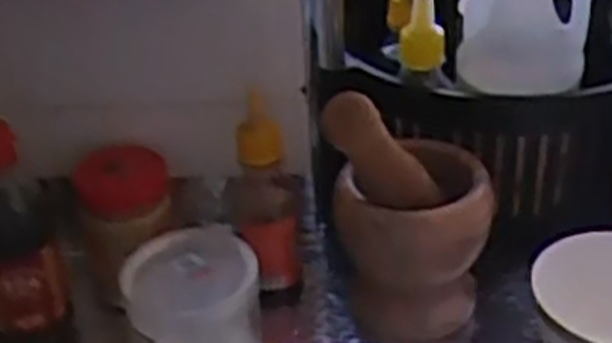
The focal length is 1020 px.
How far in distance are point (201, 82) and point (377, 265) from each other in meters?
0.162

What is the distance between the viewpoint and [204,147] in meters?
0.690

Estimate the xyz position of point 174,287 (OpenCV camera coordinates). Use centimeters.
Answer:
(-7.7, 6.9, 59.8)

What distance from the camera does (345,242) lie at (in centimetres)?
66.3

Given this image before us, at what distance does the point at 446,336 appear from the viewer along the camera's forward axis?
683mm

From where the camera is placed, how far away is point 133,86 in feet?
2.157

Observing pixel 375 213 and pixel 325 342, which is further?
pixel 325 342

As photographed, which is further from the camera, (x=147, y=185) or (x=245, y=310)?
(x=147, y=185)

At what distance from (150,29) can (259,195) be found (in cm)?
14.8

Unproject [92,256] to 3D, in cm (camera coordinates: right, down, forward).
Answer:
(-14.9, 5.9, 71.0)

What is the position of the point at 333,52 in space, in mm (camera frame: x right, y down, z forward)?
(19, -81, 695)

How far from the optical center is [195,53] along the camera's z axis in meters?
0.622

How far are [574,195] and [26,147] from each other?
39.7cm

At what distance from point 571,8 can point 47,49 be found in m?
0.342

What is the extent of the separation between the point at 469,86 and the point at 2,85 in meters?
0.315

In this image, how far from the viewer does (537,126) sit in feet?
2.251

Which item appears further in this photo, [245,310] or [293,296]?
[293,296]

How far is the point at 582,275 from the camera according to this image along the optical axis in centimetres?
65.0

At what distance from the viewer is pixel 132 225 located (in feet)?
2.282

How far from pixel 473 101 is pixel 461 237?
3.74 inches

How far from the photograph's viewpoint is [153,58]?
632 millimetres
